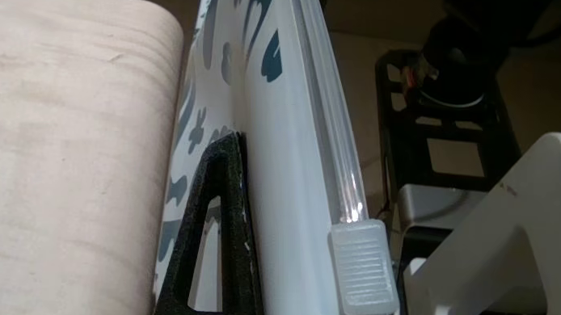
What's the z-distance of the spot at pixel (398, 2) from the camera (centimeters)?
about 158.3 cm
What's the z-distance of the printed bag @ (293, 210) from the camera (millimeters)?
about 76 mm
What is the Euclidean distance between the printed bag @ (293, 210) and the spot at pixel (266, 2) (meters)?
about 0.049 m
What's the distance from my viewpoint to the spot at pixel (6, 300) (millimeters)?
about 237 mm
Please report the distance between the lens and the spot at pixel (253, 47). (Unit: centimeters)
about 10.4 cm
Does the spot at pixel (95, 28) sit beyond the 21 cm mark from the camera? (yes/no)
yes
